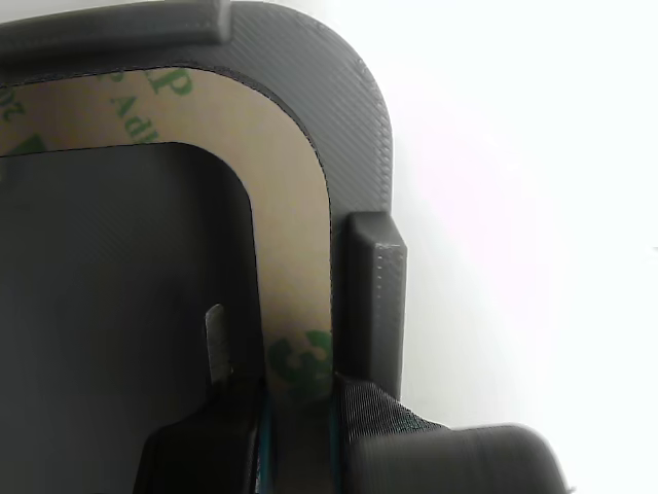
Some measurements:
**Say how far the holder at pixel <356, 112> is from point <475, 412>. Give it in millimetres. Number only.**
120

**Which is nearer to us in this shot, the holder at pixel <356, 112> or point <461, 381>?**
holder at pixel <356, 112>

**Would you say point <475, 412> sits under 120 millimeters away from the camera?**
no

**Straight-line distance, point <342, 108> to point <536, 373>? Give it in millimetres. Number only.**
120

**Which lies at the greater depth: point <342, 108> or point <547, 112>?**
point <547, 112>

